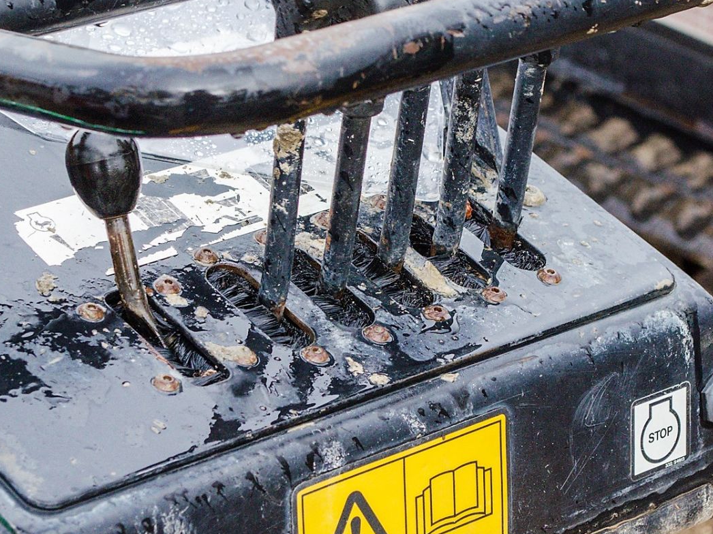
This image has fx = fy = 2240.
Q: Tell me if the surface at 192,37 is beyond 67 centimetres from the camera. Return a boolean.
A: True
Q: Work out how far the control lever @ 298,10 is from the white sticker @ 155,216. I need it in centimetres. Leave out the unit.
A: 25.3
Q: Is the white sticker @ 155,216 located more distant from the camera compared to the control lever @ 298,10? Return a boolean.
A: True
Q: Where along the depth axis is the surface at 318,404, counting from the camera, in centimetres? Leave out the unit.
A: 114.8
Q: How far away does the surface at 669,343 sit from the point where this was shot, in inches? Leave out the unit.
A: 49.9
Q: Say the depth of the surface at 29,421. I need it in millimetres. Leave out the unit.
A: 1103
